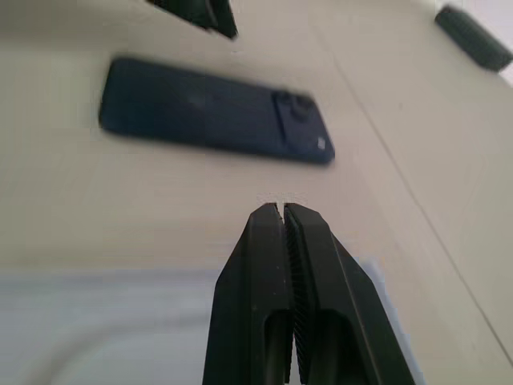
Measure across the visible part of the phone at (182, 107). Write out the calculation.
True size: about 16.3 cm
Opposite edges: (104, 92), (329, 137)
Size in pixels = sqrt((329 - 104)^2 + (137 - 92)^2) = 229 px
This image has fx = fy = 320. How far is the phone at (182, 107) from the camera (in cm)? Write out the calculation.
Distance from the camera = focal length * true size / size in pixels = 320 * 16.3 / 229 = 22.8 cm
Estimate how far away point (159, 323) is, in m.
0.136
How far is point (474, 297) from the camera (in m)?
0.215
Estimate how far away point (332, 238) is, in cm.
7.4
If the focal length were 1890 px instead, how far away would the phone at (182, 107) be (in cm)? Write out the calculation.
Distance from the camera = focal length * true size / size in pixels = 1890 * 16.3 / 229 = 134.5 cm
